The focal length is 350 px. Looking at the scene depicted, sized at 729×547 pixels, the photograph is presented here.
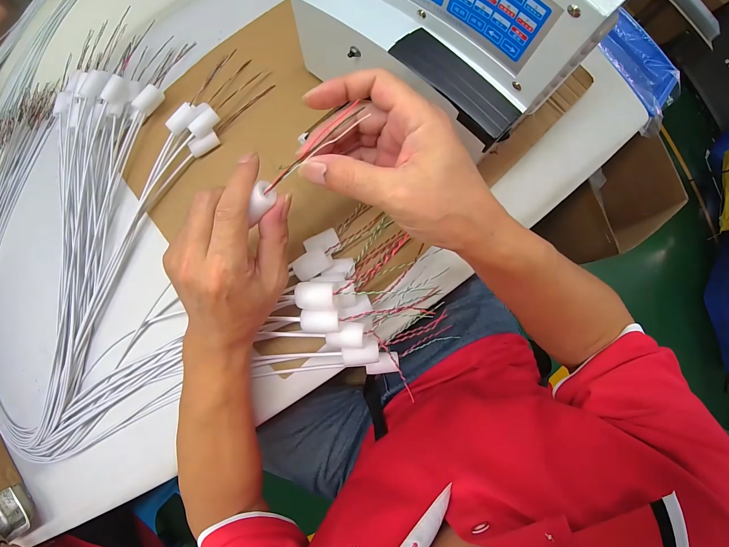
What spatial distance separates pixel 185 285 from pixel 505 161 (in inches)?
13.73

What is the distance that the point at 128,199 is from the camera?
0.346 meters

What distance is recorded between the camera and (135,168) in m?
0.349

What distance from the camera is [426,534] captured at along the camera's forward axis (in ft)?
0.653

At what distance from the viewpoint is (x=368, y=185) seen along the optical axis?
0.189 meters

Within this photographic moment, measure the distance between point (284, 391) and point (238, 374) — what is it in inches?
3.24

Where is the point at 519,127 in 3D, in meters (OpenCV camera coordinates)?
(0.189, -0.177, 0.364)

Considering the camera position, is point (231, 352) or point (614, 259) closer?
point (231, 352)

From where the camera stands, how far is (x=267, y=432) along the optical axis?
454 mm

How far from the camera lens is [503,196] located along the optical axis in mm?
366

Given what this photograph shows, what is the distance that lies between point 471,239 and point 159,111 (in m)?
0.407

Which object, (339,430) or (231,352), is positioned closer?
(231,352)

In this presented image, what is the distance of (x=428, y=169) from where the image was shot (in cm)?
18.6

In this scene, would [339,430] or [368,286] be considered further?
[339,430]

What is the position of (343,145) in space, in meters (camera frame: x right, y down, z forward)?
(-0.013, -0.087, 0.227)

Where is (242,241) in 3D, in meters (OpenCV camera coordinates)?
(-0.076, -0.021, 0.208)

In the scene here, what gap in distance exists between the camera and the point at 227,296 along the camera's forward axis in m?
0.208

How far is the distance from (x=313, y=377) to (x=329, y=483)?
25.1 cm

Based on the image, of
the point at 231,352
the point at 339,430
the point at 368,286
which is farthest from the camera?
the point at 339,430

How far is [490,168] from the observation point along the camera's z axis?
1.187ft

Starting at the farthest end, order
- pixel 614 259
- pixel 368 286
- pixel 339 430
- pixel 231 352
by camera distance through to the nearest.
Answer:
pixel 614 259 → pixel 339 430 → pixel 368 286 → pixel 231 352

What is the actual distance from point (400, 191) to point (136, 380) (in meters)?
0.355

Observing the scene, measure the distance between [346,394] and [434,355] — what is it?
158mm
